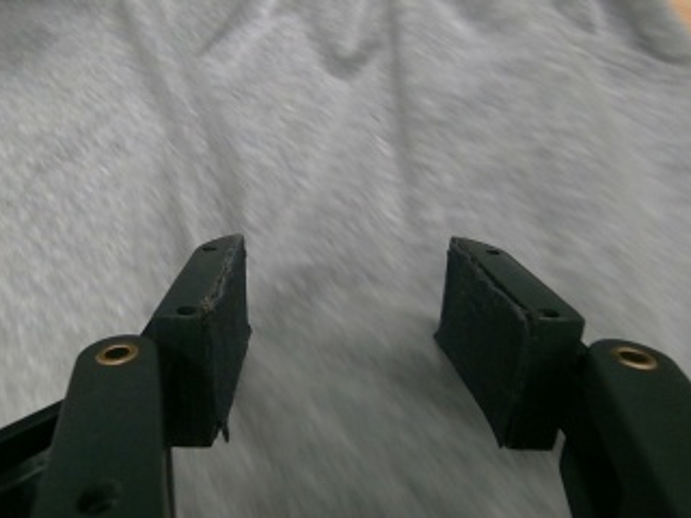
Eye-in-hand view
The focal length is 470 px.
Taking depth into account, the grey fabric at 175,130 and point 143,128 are 11 millimetres apart.
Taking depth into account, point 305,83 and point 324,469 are 131 millimetres apart.
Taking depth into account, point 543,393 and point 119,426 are 63 millimetres apart.
